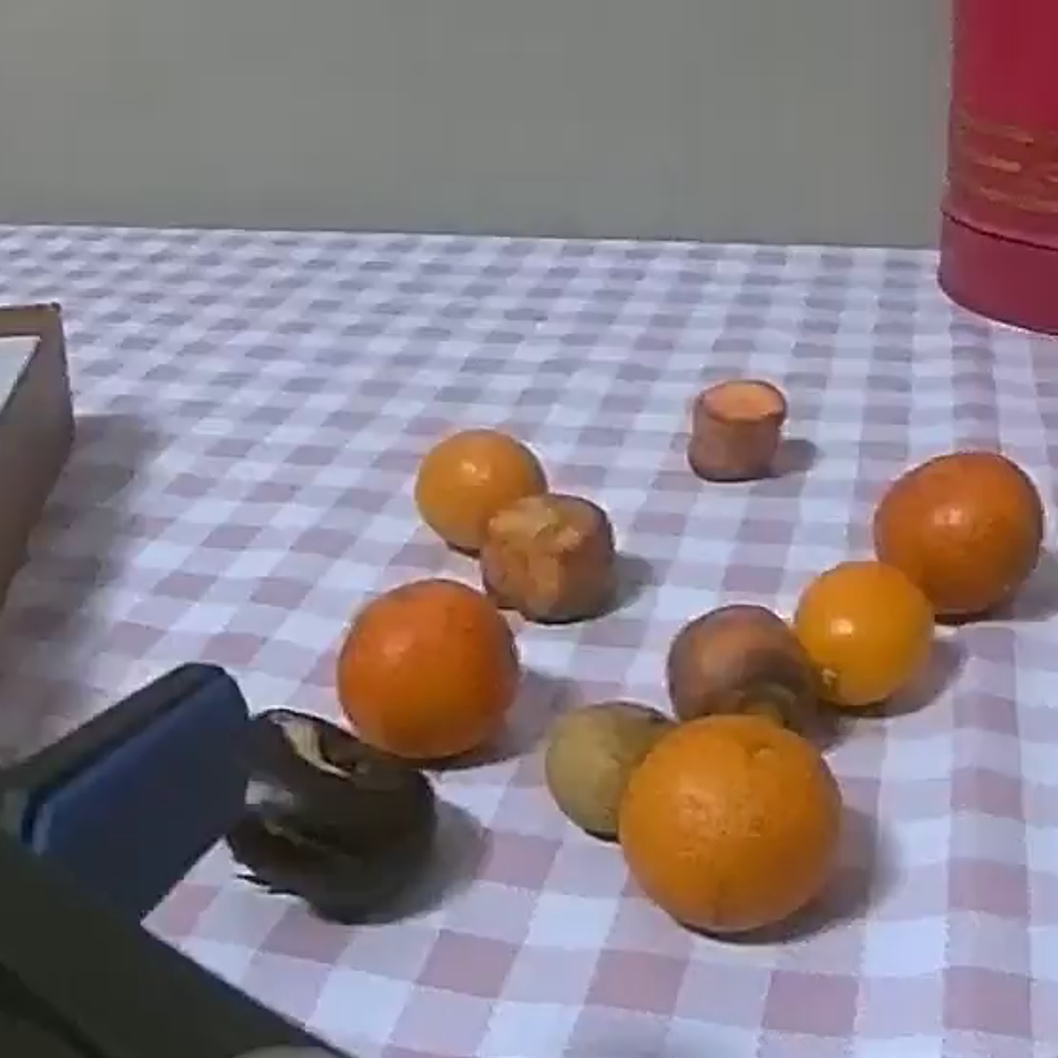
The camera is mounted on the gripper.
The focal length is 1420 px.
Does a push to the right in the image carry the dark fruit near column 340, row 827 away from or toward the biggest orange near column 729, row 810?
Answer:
toward
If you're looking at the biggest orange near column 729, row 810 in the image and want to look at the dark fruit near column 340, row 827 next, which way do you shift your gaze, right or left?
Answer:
left
